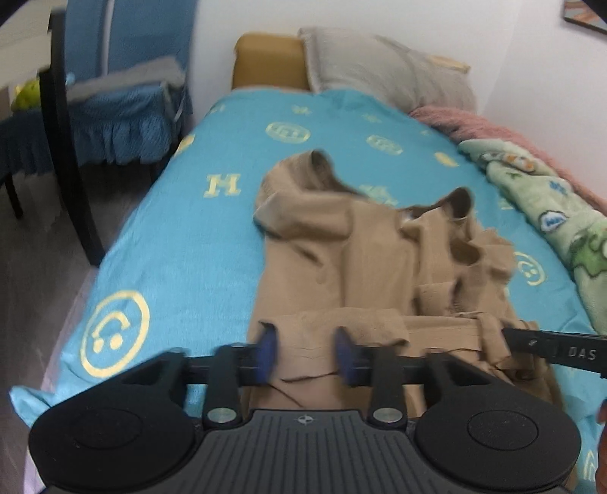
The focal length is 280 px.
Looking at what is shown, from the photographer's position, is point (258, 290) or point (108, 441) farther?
point (258, 290)

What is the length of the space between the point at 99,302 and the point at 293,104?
1.994 feet

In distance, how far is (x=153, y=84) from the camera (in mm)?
575

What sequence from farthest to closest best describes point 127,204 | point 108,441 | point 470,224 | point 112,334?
point 127,204, point 470,224, point 112,334, point 108,441

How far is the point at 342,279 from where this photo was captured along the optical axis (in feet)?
0.704

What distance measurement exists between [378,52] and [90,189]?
115.3 centimetres

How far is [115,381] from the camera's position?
0.066 meters

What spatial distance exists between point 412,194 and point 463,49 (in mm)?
1011

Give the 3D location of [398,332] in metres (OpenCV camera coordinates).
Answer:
(0.056, 0.039, 0.161)

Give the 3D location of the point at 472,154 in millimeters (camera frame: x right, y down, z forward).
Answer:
(442, -296, 614)

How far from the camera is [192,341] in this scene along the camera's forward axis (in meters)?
0.178

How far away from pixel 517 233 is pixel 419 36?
88.6 cm

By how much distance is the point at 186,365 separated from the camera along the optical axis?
0.088 metres

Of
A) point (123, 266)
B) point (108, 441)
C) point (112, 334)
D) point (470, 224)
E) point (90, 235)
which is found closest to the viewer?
point (108, 441)

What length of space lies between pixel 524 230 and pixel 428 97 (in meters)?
0.579

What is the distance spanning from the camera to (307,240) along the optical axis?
23.1 centimetres

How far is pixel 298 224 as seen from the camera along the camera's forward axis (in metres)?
0.224

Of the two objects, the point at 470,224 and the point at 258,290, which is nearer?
the point at 258,290

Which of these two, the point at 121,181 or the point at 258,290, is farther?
the point at 121,181

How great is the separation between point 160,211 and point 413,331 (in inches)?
10.73

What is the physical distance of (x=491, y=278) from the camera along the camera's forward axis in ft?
0.795

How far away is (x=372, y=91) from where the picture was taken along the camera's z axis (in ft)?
2.351

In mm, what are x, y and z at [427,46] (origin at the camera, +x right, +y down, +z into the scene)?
(483, -866, 793)
